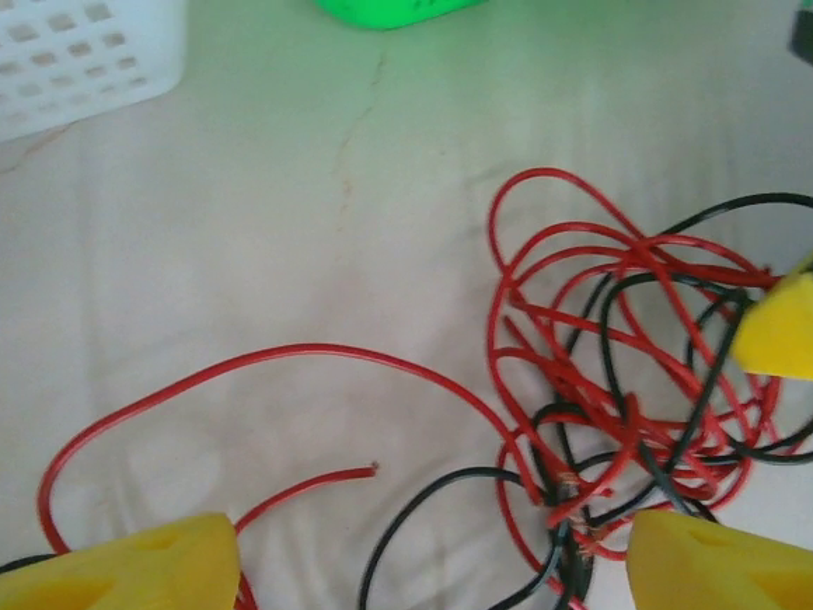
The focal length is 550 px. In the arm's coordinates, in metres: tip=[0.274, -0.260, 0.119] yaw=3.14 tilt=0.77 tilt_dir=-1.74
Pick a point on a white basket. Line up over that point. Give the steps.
White basket: at (55, 62)
Spot straight below the gripper: (388, 525)
Offset right in the image ≈ -0.108 m
Offset up in the image ≈ 0.138 m
Image right, in the arm's axes = (cos(yaw), sin(yaw)) = (cos(3.14), sin(3.14)) = (-1.000, 0.002)
Image up, in the arm's axes = (-sin(yaw), cos(yaw)) = (-0.002, -1.000)
Move = offset right × image right + offset up × image up = -0.108 × (-1.000, 0.002) + 0.138 × (-0.002, -1.000) = (0.108, -0.138) m
New position = tip + move = (0.274, -0.260) + (0.108, -0.138) = (0.382, -0.398) m
Length of the move = √(0.108² + (-0.138)²) = 0.175 m
Lined up already (within 0.02 m)? 0.175 ≥ 0.02, so no
